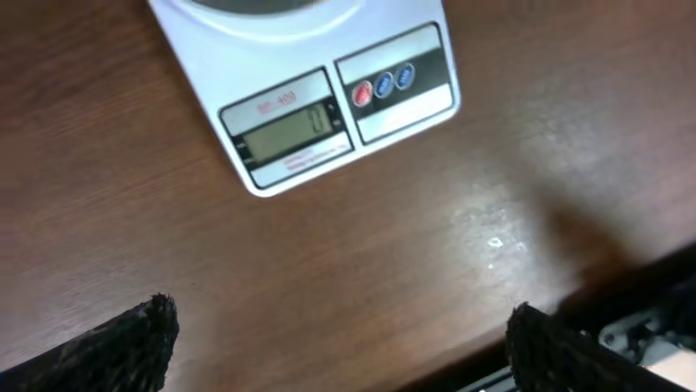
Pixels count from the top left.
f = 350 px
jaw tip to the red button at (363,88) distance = 6 inches.
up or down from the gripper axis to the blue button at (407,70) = In the gripper's own frame, pointing straight at the blue button at (407,70) requires the gripper to move up.
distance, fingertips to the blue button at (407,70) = 7 inches.
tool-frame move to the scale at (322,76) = Left by 1 inch, up by 2 inches and forward by 6 inches.
